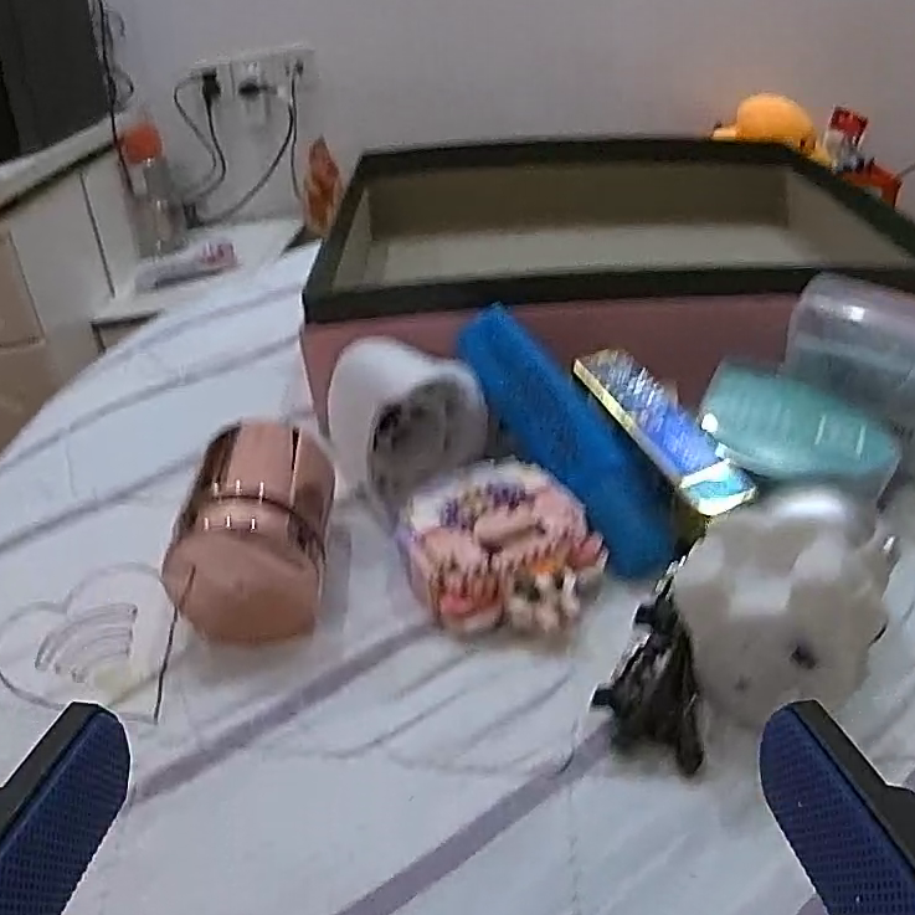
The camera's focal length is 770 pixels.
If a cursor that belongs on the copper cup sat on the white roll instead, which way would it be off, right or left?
Right.

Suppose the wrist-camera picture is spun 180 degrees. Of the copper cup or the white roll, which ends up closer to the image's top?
The copper cup.

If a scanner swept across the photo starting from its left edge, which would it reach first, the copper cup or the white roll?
The copper cup.

